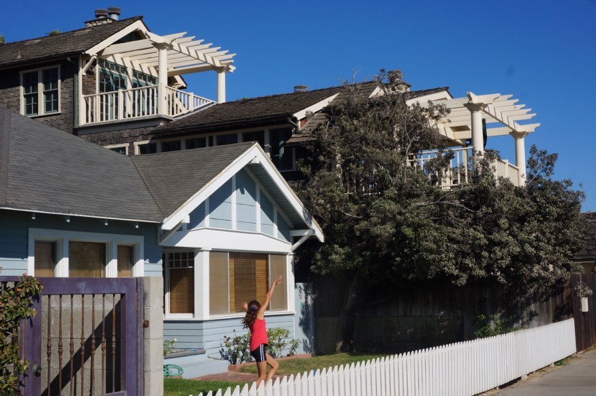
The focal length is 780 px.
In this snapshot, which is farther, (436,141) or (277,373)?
(436,141)

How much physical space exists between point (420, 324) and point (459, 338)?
1.09 m

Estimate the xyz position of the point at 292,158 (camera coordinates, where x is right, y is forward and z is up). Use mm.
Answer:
(-154, 23528, 1196)

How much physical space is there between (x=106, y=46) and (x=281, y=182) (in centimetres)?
1043

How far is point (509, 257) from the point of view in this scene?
17742mm

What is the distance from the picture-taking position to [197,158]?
18.0 m

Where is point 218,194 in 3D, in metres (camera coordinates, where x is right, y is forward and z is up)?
(-1.78, 17.49, 0.08)

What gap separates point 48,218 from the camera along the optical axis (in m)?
13.8

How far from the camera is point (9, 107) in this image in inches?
1050

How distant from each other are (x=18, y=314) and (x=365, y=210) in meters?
13.3

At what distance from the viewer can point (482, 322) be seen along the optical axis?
19253mm

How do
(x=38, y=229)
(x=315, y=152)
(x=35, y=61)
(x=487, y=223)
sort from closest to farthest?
1. (x=38, y=229)
2. (x=487, y=223)
3. (x=315, y=152)
4. (x=35, y=61)

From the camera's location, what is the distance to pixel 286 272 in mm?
19779

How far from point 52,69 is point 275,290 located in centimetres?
1252

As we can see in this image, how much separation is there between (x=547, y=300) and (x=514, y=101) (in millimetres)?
5965

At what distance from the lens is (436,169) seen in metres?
20.1

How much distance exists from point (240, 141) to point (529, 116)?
29.4 feet

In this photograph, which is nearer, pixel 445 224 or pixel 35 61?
pixel 445 224

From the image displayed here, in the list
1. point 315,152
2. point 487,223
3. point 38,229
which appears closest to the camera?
point 38,229

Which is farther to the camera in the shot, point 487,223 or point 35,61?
point 35,61

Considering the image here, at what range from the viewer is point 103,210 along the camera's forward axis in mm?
14443

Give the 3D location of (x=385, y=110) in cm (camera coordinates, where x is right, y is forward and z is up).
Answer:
(236, 2089, 236)

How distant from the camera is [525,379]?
15.3 m
